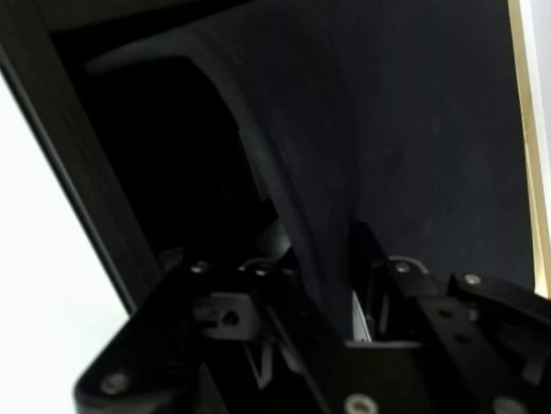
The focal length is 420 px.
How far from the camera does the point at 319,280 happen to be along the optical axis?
0.122 metres

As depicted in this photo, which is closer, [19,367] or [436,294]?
[436,294]

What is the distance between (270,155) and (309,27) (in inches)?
2.59

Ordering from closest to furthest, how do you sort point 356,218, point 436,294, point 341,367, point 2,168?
point 341,367
point 436,294
point 2,168
point 356,218

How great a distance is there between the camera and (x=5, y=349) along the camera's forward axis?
0.139 metres

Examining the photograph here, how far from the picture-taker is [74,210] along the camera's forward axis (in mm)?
150

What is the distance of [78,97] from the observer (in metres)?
0.149

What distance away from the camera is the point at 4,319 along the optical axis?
0.454 ft

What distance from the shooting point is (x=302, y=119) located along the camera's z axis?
0.161 metres

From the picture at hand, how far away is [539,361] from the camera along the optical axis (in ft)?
0.347

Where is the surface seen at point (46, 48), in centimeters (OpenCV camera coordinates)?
(-7.7, -5.3, 13.9)

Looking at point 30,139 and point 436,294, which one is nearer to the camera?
point 436,294

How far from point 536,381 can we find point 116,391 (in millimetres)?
97

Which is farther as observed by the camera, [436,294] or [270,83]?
[270,83]

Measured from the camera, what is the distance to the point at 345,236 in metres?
0.171

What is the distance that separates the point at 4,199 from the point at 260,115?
90mm

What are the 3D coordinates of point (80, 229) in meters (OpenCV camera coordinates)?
(-0.072, 0.008, 0.152)

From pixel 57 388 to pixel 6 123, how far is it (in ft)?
0.315

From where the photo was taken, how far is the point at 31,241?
142mm

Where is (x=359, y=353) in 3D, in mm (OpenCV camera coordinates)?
(17, 30, 86)

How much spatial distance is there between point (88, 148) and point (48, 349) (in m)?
0.074

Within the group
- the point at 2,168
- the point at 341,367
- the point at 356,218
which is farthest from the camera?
the point at 356,218

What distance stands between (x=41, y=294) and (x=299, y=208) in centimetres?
9.6
